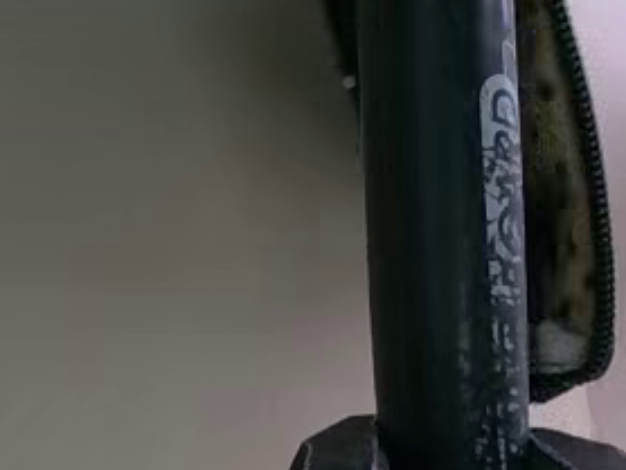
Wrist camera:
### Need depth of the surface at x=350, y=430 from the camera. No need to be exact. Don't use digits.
Nine centimetres.

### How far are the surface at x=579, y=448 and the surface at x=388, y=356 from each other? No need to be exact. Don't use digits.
Two centimetres.

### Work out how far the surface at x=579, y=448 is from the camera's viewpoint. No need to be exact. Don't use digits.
Eight centimetres.

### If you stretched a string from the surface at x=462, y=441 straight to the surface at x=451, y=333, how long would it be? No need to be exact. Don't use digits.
One centimetre.

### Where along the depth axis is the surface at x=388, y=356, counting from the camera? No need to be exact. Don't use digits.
Nine centimetres.

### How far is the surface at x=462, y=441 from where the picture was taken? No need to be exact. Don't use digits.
Nine centimetres.

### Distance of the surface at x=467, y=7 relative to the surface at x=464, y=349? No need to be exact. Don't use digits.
Four centimetres.

